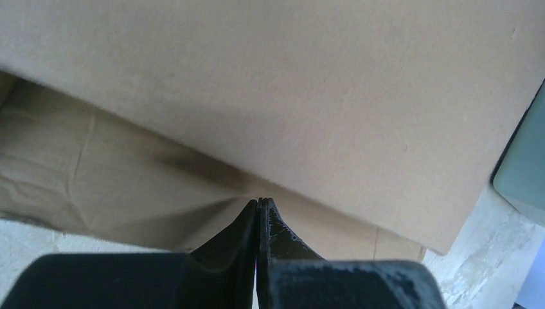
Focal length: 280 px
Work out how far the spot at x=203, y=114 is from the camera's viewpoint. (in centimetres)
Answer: 13.0 centimetres
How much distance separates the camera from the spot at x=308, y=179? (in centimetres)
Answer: 16.9 centimetres
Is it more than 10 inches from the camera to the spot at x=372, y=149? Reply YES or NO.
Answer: NO
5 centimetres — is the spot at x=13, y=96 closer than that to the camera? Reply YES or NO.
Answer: NO
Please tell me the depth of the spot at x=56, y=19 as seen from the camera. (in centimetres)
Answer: 9.8 centimetres
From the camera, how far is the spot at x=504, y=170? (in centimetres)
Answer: 32.6 centimetres
